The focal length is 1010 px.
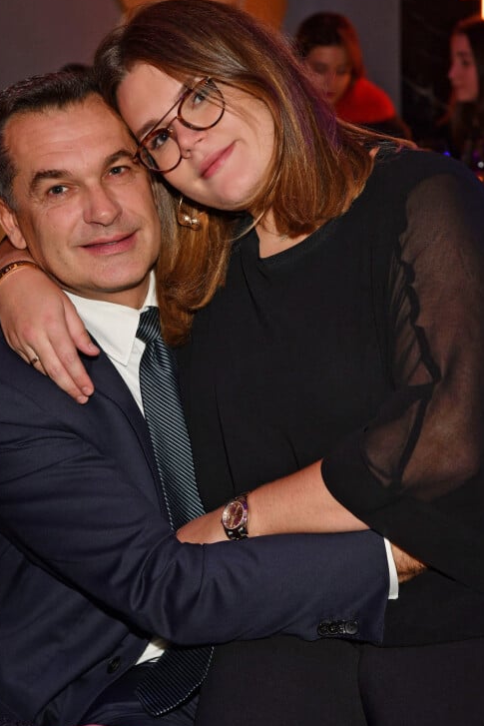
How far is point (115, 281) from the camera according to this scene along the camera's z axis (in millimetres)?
1882

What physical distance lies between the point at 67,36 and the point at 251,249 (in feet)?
13.7

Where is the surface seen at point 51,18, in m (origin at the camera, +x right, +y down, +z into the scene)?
(-1.03, -1.87, 5.48)

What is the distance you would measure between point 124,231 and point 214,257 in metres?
0.18

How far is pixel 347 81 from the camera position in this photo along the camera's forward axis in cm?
499

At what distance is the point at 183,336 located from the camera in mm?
1862

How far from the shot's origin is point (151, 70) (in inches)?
66.1

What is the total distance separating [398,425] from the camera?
1458 millimetres

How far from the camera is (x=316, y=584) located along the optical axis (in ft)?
5.00

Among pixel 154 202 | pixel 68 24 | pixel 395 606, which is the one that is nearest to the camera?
pixel 395 606

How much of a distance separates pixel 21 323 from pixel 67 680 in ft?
2.06

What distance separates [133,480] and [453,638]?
595 millimetres

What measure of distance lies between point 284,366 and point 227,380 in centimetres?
12

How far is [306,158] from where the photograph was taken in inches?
65.6

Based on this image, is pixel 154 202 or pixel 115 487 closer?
pixel 115 487

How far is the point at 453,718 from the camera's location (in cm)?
144

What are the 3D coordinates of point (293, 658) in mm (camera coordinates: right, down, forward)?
(85, 485, 1642)

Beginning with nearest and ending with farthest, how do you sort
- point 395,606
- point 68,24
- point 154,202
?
point 395,606 < point 154,202 < point 68,24

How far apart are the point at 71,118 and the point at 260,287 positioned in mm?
492

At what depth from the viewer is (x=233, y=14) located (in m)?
1.69

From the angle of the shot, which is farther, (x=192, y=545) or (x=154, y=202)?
(x=154, y=202)

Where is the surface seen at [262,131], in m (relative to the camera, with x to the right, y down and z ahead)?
(0.03, -0.39, 1.68)

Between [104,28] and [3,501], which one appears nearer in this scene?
[3,501]
